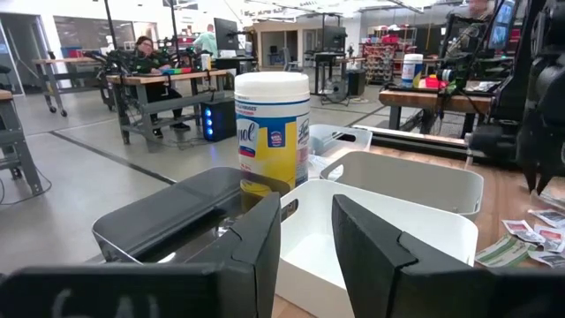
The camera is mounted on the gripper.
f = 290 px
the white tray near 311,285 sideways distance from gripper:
1.4 centimetres to the right.
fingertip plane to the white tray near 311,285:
11.2 centimetres.
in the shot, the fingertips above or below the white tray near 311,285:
Above.
